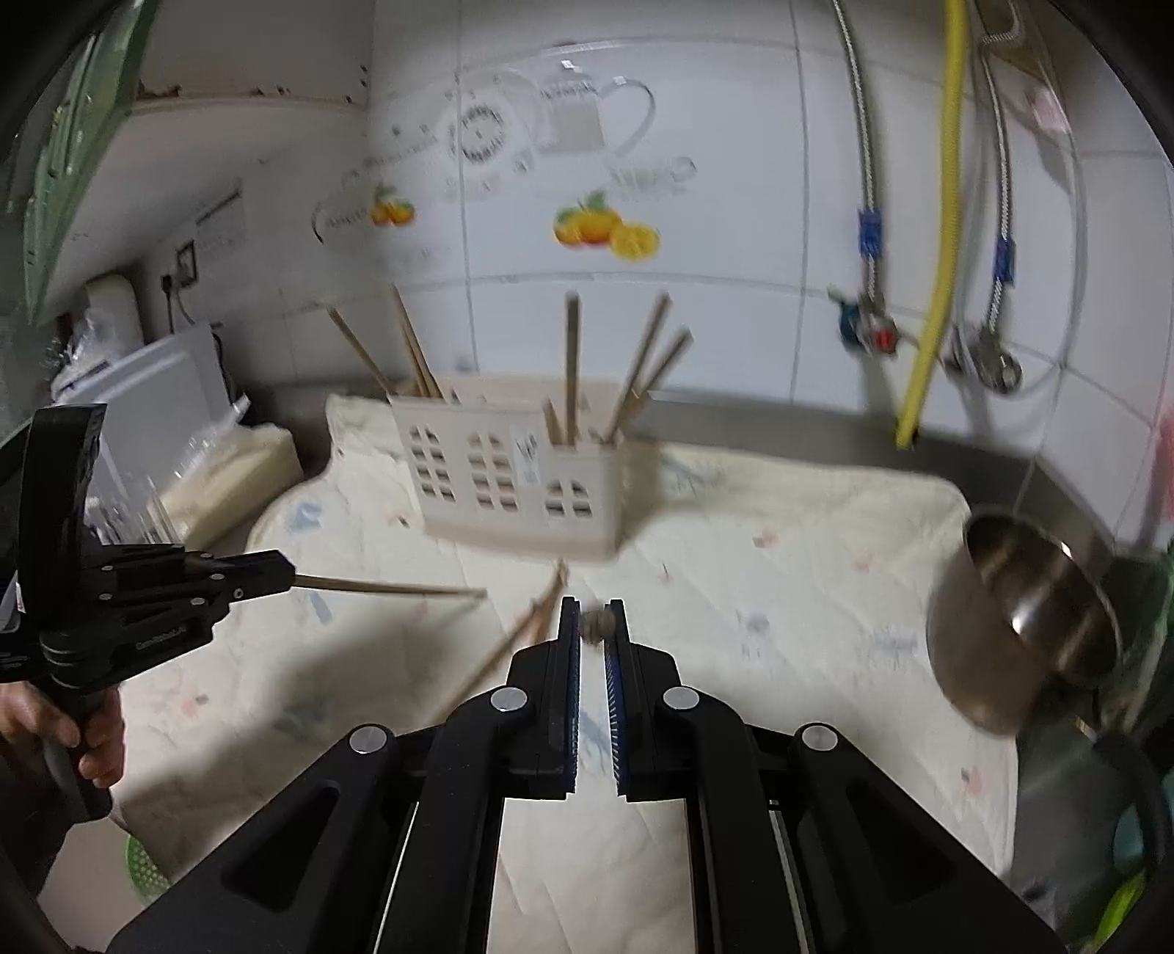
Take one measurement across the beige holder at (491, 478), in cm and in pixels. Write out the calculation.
True size ~ 15.1 cm
Opposite edges: (503, 548), (508, 377)
Apparent size = sqrt((508 - 503)**2 + (548 - 377)**2) = 171 px
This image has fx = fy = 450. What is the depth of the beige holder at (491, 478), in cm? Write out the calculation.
Distance = focal length * true size / apparent size = 450 * 15.1 / 171 = 39.7 cm
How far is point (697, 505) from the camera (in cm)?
43.0
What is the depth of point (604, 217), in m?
0.36
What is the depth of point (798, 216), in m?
0.31
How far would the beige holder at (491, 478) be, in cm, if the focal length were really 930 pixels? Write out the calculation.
Distance = focal length * true size / apparent size = 930 * 15.1 / 171 = 82.1 cm
